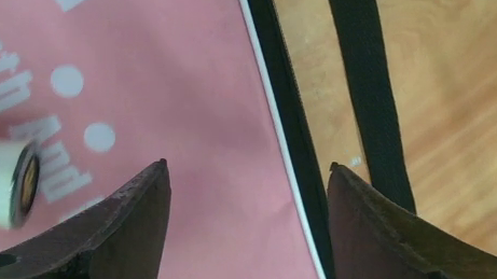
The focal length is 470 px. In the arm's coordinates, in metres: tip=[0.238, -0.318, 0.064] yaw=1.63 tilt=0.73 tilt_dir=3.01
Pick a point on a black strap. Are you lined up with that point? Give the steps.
Black strap: pixel (354, 18)
Where the gripper would land if lowered vertically: (233, 146)
Gap right in the picture: about 0.052 m
Gap up in the picture: about 0.051 m
Picture right, in the arm's axes = (cos(yaw), sin(yaw)) = (cos(1.63), sin(1.63)) = (-0.059, 0.998)
Picture up, in the arm's axes = (-sin(yaw), cos(yaw)) = (-0.998, -0.059)
Move = gap right * picture right + gap up * picture up = 0.052 * (-0.059, 0.998) + 0.051 * (-0.998, -0.059) = (-0.054, 0.049) m
Goal = tip + move = (0.238, -0.318) + (-0.054, 0.049) = (0.184, -0.269) m
Length of the move = sqrt((-0.054)^2 + 0.049^2) = 0.073 m
Lined up (within 0.02 m)? 0.073 >= 0.02, so no
